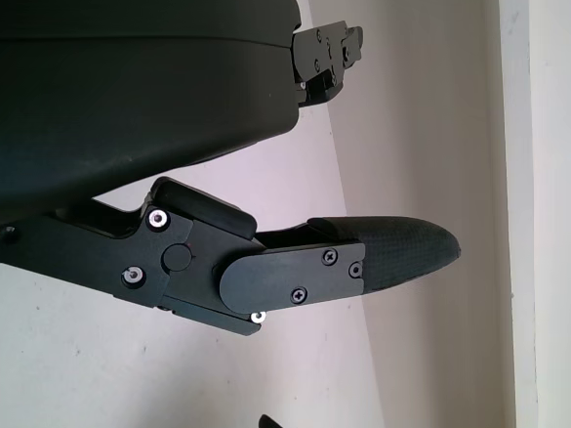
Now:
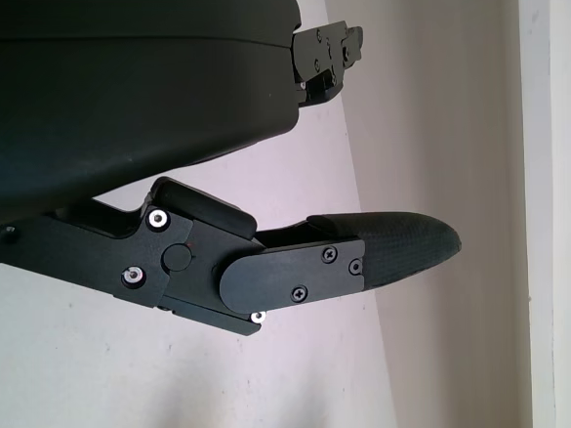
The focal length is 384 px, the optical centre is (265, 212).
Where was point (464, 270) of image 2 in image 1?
[449, 268]
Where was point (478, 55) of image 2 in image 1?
[461, 54]
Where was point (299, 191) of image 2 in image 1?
[281, 190]
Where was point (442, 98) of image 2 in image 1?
[426, 97]
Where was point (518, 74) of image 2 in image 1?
[500, 74]
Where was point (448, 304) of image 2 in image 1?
[434, 302]
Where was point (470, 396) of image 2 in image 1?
[457, 393]
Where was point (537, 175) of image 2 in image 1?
[519, 174]
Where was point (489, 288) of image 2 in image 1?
[474, 286]
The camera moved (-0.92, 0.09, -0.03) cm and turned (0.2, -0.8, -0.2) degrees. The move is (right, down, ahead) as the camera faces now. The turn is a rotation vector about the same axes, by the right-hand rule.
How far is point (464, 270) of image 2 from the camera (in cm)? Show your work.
In image 1: (449, 268)
Lens distortion: small
With the camera's turn undone = (449, 268) rotated by (-0.2, 0.8, 0.2) degrees = (456, 270)
Disparity in x = 456 − 464 = -8 px, too small to triangulate
Depth by eye ≈ 40.9 cm
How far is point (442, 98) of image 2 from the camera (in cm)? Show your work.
In image 1: (426, 97)
Lens distortion: small
With the camera's turn undone = (426, 97) rotated by (-0.2, 0.8, 0.2) degrees = (433, 98)
Disparity in x = 433 − 442 = -9 px, too small to triangulate
Depth by eye ≈ 36.1 cm
